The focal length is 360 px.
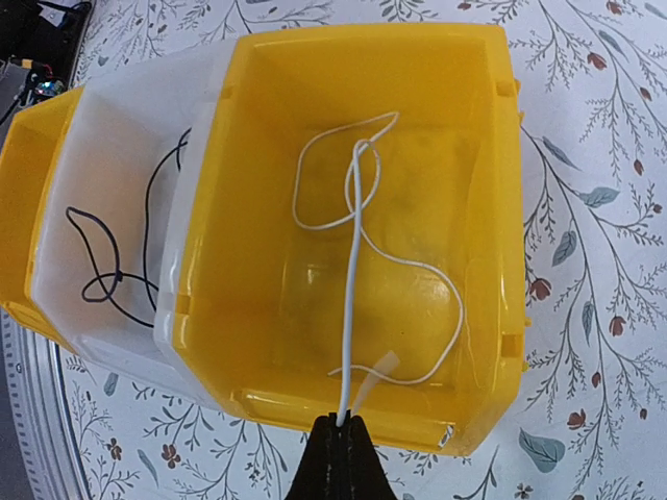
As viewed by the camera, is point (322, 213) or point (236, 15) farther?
point (236, 15)

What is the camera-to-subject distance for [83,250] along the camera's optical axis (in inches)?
7.11

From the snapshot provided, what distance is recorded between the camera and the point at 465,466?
157mm

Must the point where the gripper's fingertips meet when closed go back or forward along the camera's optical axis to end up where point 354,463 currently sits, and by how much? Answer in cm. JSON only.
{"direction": "back", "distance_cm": 2.5}

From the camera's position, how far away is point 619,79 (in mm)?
168

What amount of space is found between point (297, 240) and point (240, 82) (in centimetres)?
9.1

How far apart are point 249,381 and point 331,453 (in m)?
0.093

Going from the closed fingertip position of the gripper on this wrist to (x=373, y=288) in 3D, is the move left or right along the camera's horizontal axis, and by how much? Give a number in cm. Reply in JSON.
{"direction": "right", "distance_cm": 1.9}

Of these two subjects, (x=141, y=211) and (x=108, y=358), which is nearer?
(x=108, y=358)

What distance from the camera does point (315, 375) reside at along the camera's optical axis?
0.178 meters

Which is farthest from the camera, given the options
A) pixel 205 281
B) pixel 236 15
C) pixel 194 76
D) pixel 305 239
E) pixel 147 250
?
pixel 236 15

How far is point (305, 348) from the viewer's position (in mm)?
186

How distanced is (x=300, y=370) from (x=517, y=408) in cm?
11.9

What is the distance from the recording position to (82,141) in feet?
0.558

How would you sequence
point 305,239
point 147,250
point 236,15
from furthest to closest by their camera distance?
point 236,15 → point 147,250 → point 305,239

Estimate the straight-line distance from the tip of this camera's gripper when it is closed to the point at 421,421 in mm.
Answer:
50

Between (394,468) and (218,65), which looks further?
(394,468)

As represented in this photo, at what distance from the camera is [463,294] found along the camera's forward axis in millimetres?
171

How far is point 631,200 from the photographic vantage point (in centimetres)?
15.7

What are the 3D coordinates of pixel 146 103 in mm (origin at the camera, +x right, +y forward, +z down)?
(-112, 180, -86)

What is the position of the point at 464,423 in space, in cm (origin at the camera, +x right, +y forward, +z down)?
(4.9, 11.8, 6.7)

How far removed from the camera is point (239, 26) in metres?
0.250

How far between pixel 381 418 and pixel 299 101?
15.2 centimetres

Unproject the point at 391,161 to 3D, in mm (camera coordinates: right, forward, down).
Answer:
(31, 193, -48)

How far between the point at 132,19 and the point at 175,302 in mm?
375

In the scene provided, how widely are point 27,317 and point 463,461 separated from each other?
0.313 m

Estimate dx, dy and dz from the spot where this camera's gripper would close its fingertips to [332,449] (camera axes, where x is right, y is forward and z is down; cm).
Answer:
(-0.2, -1.9, -0.5)
